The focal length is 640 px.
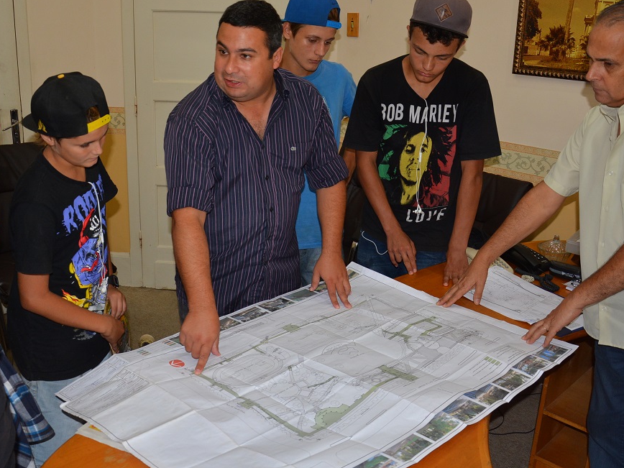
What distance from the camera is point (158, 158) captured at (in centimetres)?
429

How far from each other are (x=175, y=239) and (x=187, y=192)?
5.1 inches

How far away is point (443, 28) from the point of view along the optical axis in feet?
7.25

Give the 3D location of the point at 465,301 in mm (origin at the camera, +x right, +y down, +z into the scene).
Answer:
(485, 213, 2065)

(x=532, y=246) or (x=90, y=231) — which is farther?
(x=532, y=246)

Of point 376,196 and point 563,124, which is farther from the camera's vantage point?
point 563,124

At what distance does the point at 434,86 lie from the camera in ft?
7.90

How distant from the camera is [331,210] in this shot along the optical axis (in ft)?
6.75

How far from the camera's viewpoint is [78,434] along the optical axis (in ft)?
4.31

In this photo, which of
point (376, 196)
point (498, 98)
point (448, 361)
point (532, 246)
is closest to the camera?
point (448, 361)

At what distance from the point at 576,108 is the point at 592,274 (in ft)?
5.68

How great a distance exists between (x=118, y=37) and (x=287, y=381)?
10.9ft

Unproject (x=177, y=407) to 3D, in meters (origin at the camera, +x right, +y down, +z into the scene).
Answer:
(-0.28, 0.36, 1.35)

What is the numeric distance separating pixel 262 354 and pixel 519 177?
2438mm

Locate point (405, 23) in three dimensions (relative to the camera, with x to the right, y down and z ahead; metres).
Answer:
(0.56, -1.25, 3.80)

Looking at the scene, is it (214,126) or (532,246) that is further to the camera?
(532,246)

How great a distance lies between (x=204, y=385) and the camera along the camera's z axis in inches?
56.5

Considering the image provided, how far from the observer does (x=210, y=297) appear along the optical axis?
1.58m

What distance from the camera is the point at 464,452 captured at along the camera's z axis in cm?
135

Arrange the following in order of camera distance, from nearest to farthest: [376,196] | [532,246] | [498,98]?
1. [376,196]
2. [532,246]
3. [498,98]

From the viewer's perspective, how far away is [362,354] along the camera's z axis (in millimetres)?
1629

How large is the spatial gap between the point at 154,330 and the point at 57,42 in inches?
75.2

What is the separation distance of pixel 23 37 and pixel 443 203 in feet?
9.28
